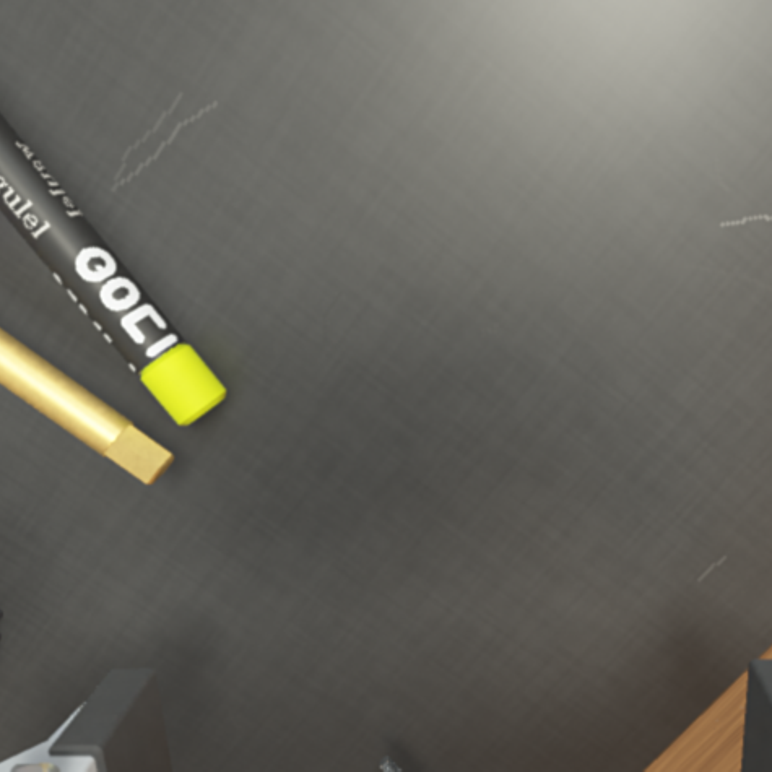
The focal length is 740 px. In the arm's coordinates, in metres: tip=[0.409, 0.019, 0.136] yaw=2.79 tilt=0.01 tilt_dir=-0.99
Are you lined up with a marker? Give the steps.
Marker: pixel (82, 260)
Going straight down, the gripper lands at: (463, 608)
Offset right in the image ≈ -0.065 m
Offset up in the image ≈ 0.079 m
Image right, in the arm's axes = (cos(yaw), sin(yaw)) = (cos(2.79), sin(2.79)) = (-0.939, 0.344)
Image up, in the arm's axes = (-sin(yaw), cos(yaw)) = (-0.344, -0.939)
Move = offset right * image right + offset up * image up = -0.065 * (-0.939, 0.344) + 0.079 * (-0.344, -0.939) = (0.034, -0.097) m
Goal = tip + move = (0.409, 0.019) + (0.034, -0.097) = (0.443, -0.078) m
Distance to move = sqrt(0.034^2 + (-0.097)^2) = 0.103 m
Lined up (within 0.02 m)? 0.103 >= 0.02, so no
